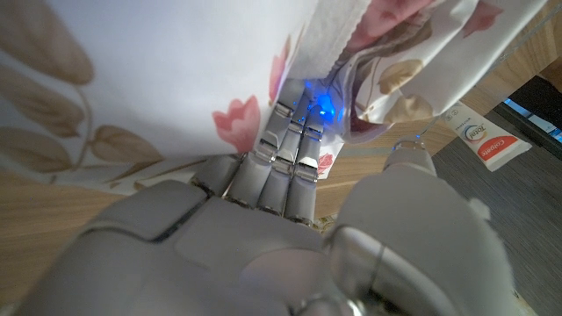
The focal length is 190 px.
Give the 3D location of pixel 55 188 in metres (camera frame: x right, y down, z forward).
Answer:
(-0.165, 0.016, 0.141)

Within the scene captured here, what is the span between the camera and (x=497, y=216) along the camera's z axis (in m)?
1.185

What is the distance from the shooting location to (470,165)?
4.325 feet

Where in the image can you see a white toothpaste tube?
(486, 140)

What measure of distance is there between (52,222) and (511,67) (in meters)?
0.506

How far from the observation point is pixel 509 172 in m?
1.218

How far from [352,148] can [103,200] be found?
0.838 ft

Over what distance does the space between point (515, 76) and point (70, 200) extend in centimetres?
51.0

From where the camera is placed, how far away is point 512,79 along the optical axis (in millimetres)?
265

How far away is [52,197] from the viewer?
0.478 feet

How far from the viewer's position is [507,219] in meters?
1.159

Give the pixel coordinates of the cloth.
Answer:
(158, 79)

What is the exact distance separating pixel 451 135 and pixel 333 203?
22.4 centimetres

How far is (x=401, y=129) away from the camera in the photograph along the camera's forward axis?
0.254 m

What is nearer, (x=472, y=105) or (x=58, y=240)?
(x=58, y=240)

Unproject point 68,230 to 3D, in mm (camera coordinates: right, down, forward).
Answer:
(-194, 55, 176)

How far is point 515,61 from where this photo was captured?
23.7cm
